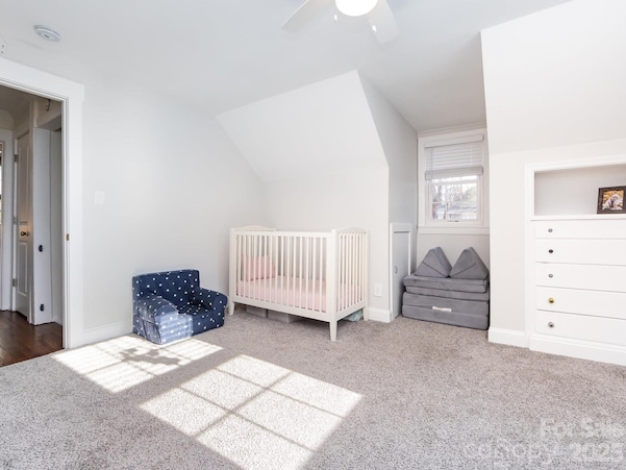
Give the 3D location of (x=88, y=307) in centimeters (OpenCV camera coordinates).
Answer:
(-179, 58, 251)

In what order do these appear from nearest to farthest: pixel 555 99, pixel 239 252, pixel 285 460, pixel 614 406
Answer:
pixel 285 460 < pixel 614 406 < pixel 555 99 < pixel 239 252

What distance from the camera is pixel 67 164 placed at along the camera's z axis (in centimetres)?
237

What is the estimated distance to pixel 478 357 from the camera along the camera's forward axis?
226 cm

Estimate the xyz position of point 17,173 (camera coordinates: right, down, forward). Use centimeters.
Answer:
(-317, -66, 336)

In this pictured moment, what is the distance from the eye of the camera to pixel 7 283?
3445 mm

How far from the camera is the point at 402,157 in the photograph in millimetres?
3531

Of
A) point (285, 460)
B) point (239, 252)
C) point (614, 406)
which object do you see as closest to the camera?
point (285, 460)

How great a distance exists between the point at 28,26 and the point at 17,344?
232cm

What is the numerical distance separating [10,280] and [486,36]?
4.97 m

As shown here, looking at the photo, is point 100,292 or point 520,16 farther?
point 100,292

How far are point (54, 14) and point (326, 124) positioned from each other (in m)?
2.08

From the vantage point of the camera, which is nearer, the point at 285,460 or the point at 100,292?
the point at 285,460

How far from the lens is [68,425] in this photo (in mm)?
1488

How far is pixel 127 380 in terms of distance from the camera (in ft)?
6.24

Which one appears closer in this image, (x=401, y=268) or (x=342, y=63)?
(x=342, y=63)

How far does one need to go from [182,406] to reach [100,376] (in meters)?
0.71

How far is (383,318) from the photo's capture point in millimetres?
3147

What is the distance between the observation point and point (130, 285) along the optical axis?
9.08 ft

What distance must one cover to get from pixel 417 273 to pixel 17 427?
10.5ft

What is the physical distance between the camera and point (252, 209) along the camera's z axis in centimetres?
395

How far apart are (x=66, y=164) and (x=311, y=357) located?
7.68 ft

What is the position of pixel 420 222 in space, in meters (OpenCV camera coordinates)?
(1.39, -0.16, 4.04)
